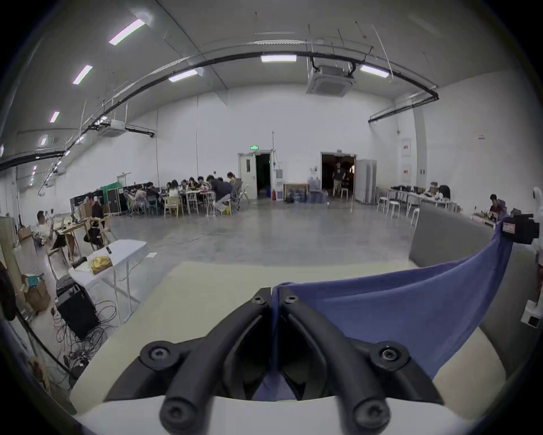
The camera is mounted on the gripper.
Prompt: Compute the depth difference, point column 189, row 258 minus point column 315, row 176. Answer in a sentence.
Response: Depth difference is -4.14 metres.

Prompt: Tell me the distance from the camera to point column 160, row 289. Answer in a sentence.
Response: I'd estimate 0.84 metres.

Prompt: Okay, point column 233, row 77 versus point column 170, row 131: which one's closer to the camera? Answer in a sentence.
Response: It looks like point column 233, row 77 is nearer.

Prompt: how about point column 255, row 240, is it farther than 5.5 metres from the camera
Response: No.

